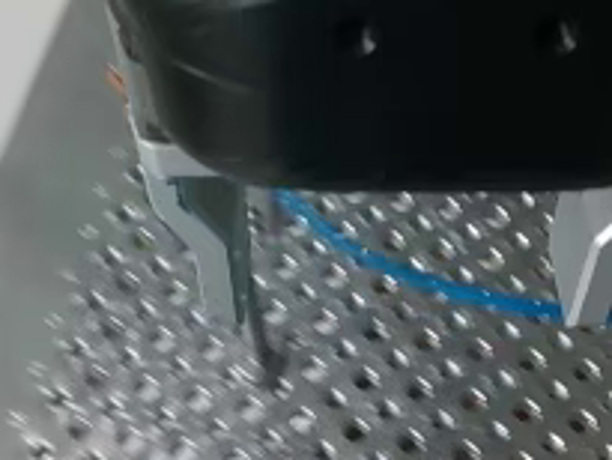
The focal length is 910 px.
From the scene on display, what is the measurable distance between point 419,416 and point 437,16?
27.4cm

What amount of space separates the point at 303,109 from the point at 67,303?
29.8 centimetres

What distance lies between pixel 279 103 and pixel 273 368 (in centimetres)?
27.0

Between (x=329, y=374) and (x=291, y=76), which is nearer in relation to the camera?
(x=291, y=76)

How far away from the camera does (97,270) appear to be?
0.369 m

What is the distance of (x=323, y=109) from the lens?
8.4 centimetres

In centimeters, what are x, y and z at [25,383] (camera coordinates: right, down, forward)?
(-10.6, 5.8, 34.8)

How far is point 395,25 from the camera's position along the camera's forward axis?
0.251ft

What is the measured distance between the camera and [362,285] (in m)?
0.361

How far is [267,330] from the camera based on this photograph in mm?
353

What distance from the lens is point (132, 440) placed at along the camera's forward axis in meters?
0.335

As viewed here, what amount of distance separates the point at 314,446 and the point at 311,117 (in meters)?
0.261

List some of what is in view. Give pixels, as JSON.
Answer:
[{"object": "thin post", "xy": [255, 318]}, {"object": "blue cable", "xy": [467, 297]}]

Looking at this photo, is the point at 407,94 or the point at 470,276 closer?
the point at 407,94

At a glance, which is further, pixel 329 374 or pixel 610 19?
pixel 329 374

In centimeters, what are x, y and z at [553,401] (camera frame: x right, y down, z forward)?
(9.2, 6.4, 33.3)

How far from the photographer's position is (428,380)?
13.40 inches

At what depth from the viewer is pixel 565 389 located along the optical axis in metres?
0.336
